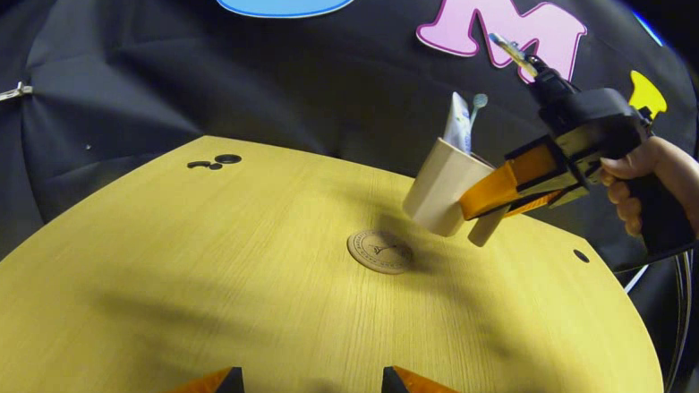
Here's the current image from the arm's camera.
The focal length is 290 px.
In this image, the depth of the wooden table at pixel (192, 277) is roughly 0.24m.
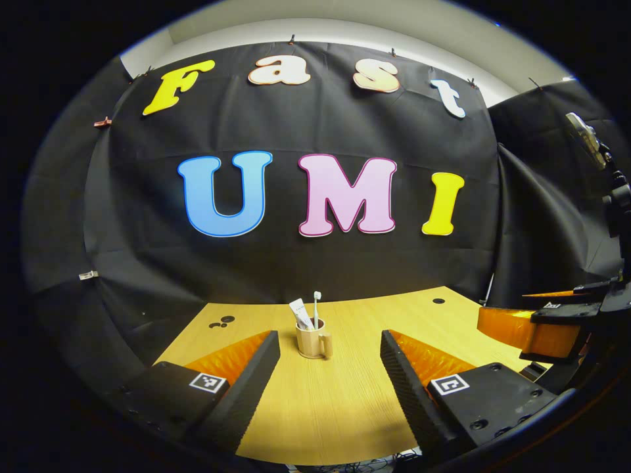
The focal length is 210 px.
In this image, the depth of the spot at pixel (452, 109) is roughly 0.66m.
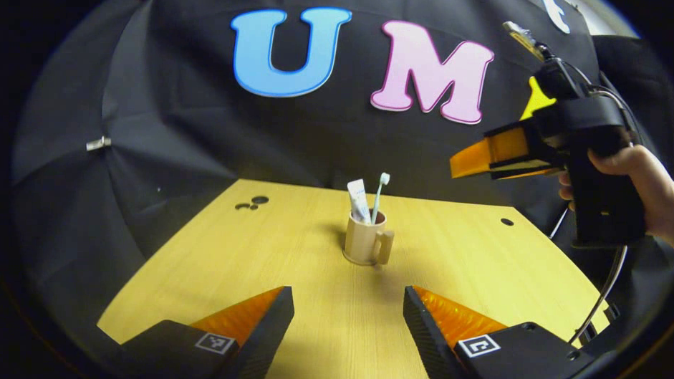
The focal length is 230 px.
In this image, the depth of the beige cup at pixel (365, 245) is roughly 0.44m.
